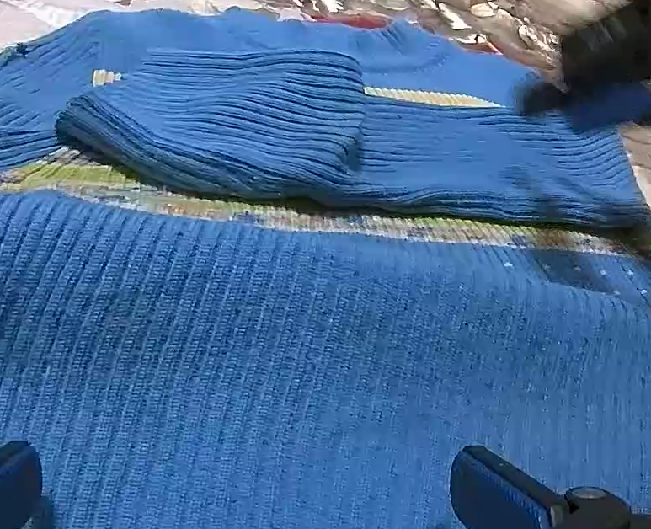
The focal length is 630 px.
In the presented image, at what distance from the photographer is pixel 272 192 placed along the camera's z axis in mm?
253

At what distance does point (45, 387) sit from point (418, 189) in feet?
0.582

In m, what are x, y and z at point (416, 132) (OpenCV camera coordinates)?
(0.047, -0.068, 0.316)

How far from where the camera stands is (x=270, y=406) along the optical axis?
179 mm

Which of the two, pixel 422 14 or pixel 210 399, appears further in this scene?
pixel 422 14

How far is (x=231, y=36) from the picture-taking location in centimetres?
34.5

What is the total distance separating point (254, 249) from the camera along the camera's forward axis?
190 millimetres

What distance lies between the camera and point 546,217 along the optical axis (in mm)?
301

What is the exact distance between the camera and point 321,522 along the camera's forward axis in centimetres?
16.3

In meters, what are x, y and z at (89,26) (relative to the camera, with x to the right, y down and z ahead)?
(-0.125, -0.132, 0.308)

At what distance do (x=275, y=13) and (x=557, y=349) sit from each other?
31.6 centimetres

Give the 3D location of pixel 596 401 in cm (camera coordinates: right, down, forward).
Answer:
(9.3, 4.4, 19.5)

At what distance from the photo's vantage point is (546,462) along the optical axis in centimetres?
18.3

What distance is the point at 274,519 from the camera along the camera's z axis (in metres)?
0.161

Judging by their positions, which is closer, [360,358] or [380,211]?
[360,358]

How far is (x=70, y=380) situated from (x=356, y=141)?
0.170 metres

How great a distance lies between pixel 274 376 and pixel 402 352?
40mm

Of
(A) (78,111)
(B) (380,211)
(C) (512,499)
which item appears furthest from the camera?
(B) (380,211)

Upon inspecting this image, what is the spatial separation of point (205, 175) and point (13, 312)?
0.347ft

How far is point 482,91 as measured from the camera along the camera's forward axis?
1.251 ft

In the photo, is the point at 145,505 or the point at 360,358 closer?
the point at 145,505

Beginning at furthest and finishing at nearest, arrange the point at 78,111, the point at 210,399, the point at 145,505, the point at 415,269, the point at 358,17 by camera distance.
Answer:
the point at 358,17 > the point at 78,111 > the point at 415,269 > the point at 210,399 > the point at 145,505

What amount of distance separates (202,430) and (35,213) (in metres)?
0.080
